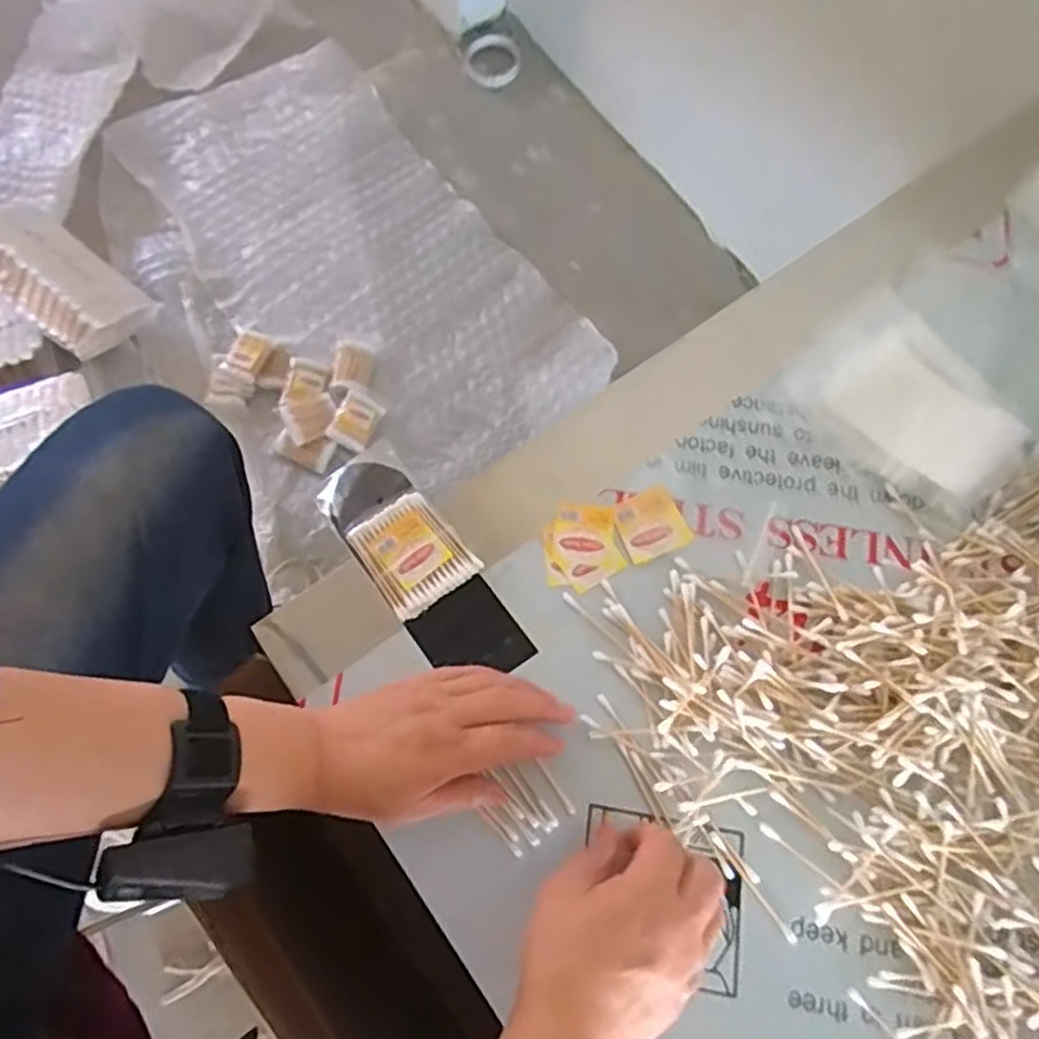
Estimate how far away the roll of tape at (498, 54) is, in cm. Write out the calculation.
Opposite edges: (462, 61), (521, 61)
Real size: about 9.2 cm
Size in the image = 521 - 462 = 59 px
Focal length: about 760 px
Distance from the camera = focal length * real size / size in the image = 760 * 9.2 / 59 = 118.5 cm
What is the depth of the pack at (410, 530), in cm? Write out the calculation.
Opposite edges: (346, 463), (444, 597)
Real size: about 11.3 cm
Size in the image = sqrt((444 - 346)^2 + (597 - 463)^2) = 166 px
Distance from the camera = focal length * real size / size in the image = 760 * 11.3 / 166 = 51.7 cm
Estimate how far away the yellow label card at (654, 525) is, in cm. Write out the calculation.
Opposite edges: (639, 492), (665, 555)
Real size: about 4.6 cm
Size in the image = sqrt((665 - 639)^2 + (555 - 492)^2) = 68 px
Distance from the camera = focal length * real size / size in the image = 760 * 4.6 / 68 = 51.4 cm
